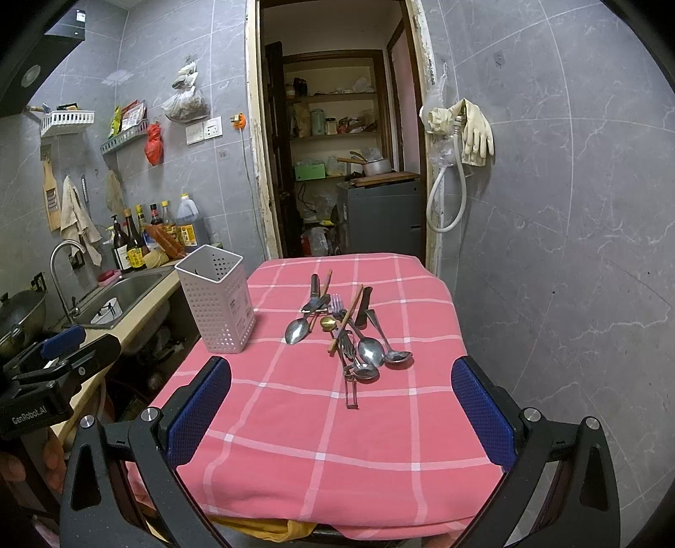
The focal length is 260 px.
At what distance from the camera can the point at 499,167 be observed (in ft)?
2.199

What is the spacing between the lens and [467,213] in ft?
3.175

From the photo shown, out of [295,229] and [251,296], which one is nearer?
[251,296]

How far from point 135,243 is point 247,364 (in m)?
0.884

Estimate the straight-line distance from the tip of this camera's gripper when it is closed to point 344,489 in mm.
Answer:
178

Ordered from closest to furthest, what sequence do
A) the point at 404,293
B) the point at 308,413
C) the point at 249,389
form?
the point at 308,413 < the point at 249,389 < the point at 404,293

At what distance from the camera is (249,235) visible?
3.453 ft

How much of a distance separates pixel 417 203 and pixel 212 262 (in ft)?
4.088

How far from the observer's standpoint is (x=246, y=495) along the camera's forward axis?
7.15 inches

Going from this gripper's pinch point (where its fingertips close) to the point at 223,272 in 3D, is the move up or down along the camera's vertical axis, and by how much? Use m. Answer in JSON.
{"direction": "up", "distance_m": 0.060}

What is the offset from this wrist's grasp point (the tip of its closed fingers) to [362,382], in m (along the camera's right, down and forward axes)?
(0.031, 0.099, 0.210)

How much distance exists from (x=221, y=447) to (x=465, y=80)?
1252 millimetres

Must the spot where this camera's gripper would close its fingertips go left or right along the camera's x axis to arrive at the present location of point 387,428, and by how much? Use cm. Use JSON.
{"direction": "right", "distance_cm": 5.5}

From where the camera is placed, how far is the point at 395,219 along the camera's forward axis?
1418 millimetres

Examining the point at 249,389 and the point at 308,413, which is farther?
the point at 249,389

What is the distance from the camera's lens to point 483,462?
0.197 metres

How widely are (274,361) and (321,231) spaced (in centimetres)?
174.0

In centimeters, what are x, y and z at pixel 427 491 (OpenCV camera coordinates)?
(8.7, 20.4, 18.4)

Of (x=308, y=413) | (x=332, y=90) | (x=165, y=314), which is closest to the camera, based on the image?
(x=308, y=413)

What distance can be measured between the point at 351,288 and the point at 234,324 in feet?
0.923

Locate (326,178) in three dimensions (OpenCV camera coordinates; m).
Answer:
(-0.106, -0.903, 2.075)

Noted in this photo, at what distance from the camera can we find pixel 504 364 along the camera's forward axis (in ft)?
2.491

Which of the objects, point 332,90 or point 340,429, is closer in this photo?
point 340,429

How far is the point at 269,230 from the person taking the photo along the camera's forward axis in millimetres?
1059

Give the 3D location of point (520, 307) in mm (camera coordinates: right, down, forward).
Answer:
(572, 73, 673)

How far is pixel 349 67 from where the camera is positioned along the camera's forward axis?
5.682ft

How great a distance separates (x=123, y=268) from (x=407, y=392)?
117.7cm
